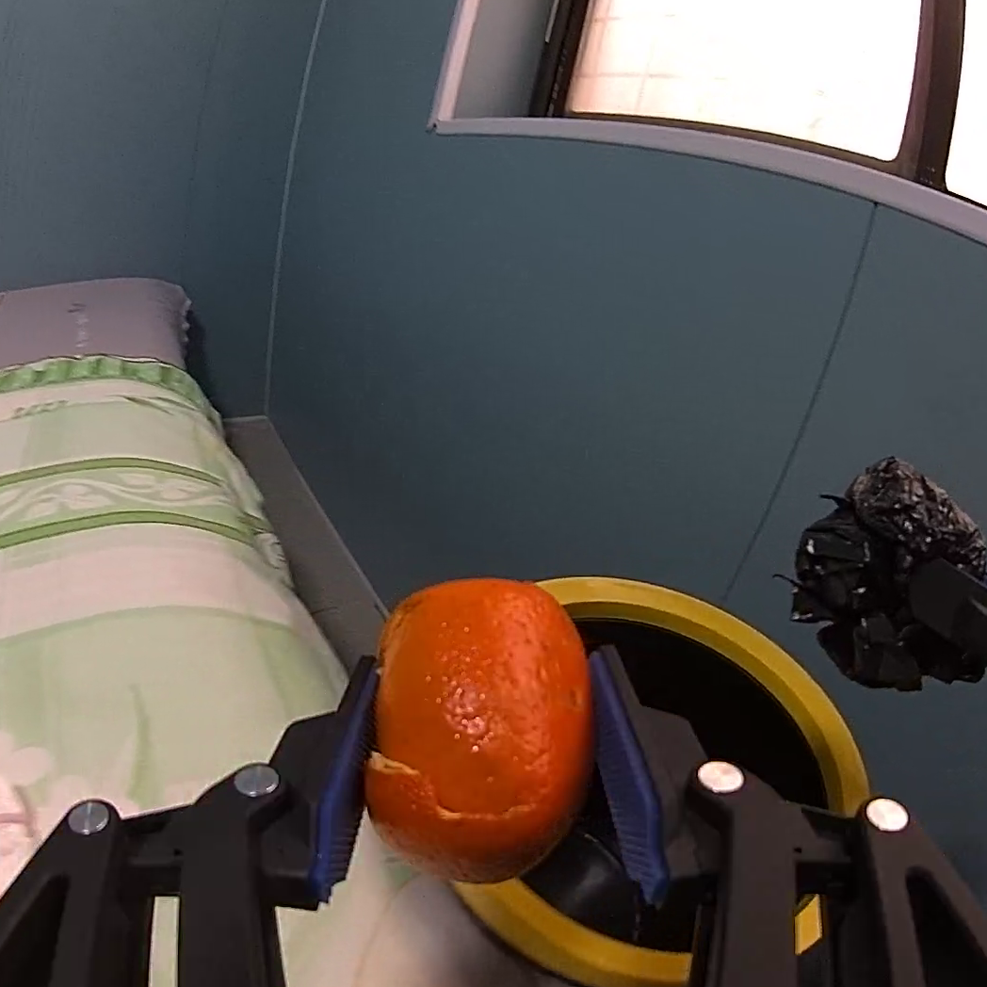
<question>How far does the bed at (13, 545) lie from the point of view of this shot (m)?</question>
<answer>approximately 0.310 m</answer>
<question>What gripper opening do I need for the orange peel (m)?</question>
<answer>approximately 0.038 m</answer>
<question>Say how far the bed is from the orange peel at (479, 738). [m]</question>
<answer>approximately 0.399 m</answer>
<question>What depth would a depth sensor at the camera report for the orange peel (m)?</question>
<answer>approximately 0.089 m</answer>
